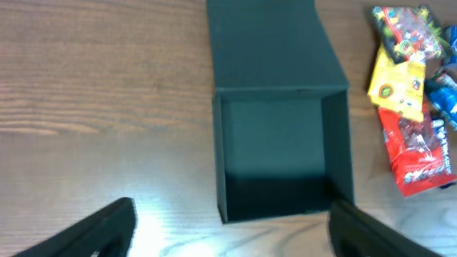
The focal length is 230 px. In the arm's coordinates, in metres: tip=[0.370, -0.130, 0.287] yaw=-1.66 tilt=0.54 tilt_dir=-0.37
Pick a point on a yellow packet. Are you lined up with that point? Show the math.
Yellow packet: at (395, 92)
Going straight down, the gripper lands at: (199, 159)
Error right in the image ≈ 0.343 m
Error up in the image ≈ 0.122 m
Image right, in the arm's axes = (cos(yaw), sin(yaw)) = (cos(-1.66), sin(-1.66)) = (-0.089, -0.996)
Image up, in the arm's axes = (-sin(yaw), cos(yaw)) = (0.996, -0.089)
Move = error right · image right + error up · image up = 0.343 · (-0.089, -0.996) + 0.122 · (0.996, -0.089) = (0.091, -0.352) m
Goal = tip + move = (0.370, -0.130) + (0.091, -0.352) = (0.461, -0.482) m
Distance to move = √(0.091² + (-0.352)²) = 0.364 m
Lined up (within 0.02 m)? 0.364 ≥ 0.02, so no
